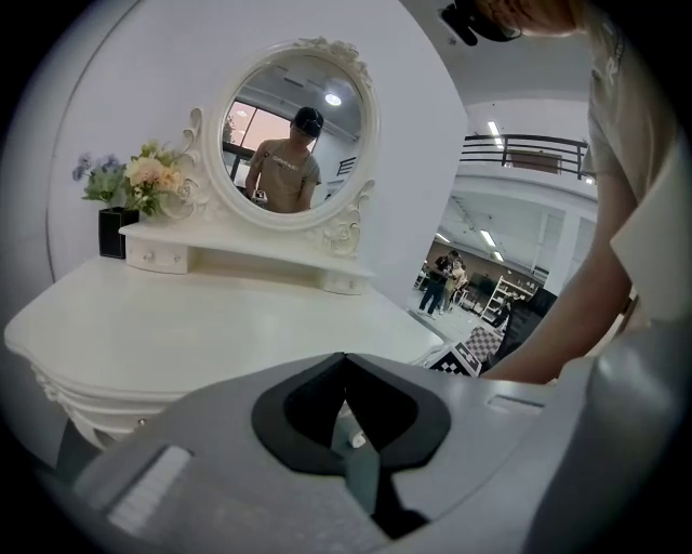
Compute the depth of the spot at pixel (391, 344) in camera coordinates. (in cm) The depth is 37.4cm.
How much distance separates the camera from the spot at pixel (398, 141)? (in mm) Roughly 574mm.
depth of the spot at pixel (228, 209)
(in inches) That's 15.6in.
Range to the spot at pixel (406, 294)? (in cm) It's about 104.4cm away.
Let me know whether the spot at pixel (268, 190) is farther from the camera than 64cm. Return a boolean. False
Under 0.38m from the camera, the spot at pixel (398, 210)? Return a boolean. False
